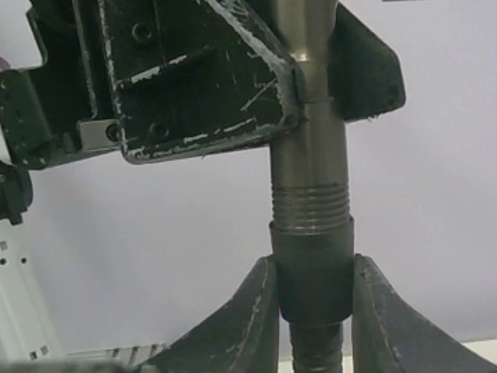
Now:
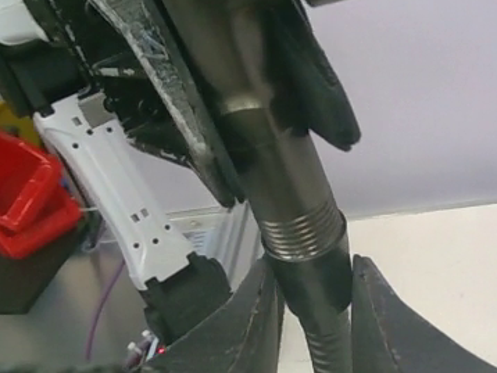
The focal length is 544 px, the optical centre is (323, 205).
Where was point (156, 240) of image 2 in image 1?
out of view
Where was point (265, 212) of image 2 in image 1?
moved
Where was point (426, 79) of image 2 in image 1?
hidden
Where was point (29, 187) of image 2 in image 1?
out of view
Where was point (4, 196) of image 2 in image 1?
out of view
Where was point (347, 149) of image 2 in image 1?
moved
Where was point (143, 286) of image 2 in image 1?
out of view
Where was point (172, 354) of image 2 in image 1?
on the gripper
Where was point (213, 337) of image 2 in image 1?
on the gripper
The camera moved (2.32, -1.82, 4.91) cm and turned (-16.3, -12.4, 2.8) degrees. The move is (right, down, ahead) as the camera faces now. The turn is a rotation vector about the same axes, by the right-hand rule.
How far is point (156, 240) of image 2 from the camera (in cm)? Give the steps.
Match in image 1: out of view, so can't triangulate
Depth by eye ≈ 52.2 cm
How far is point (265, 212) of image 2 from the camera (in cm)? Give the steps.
Match in image 1: it moved, so can't triangulate
Depth by eye ≈ 12.5 cm
